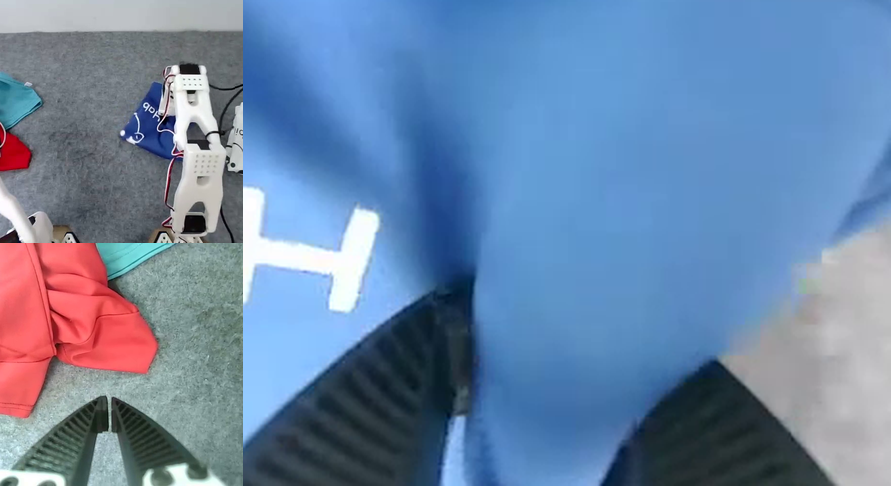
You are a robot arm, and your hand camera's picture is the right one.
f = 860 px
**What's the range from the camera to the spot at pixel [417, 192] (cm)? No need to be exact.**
13

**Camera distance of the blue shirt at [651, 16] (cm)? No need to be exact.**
11

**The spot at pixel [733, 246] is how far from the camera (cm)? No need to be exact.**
13

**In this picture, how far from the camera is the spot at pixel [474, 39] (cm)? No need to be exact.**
12

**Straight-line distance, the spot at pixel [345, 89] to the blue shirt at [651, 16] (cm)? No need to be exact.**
5

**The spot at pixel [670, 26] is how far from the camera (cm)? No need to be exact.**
11

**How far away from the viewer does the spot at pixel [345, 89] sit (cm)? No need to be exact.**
13

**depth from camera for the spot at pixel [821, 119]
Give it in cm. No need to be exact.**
11

